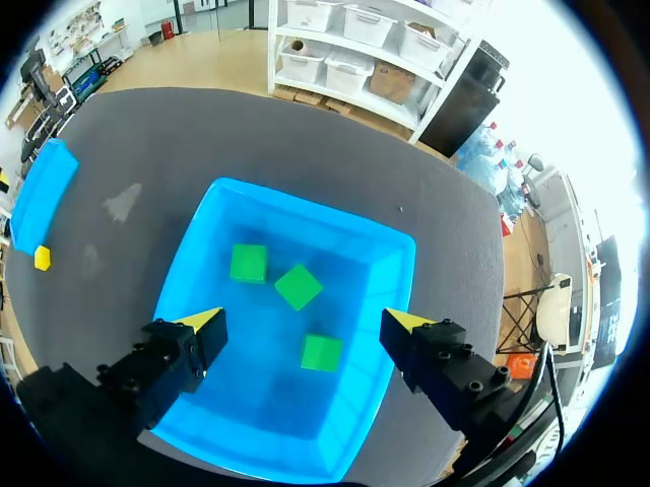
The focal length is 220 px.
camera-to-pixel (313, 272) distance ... 20.5 cm
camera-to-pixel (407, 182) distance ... 26.4 cm
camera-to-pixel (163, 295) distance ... 12.0 cm
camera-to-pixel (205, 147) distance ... 24.8 cm
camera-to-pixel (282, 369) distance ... 17.1 cm
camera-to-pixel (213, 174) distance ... 23.5 cm
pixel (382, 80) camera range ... 106.7 cm
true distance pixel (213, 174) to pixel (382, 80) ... 138.2 cm
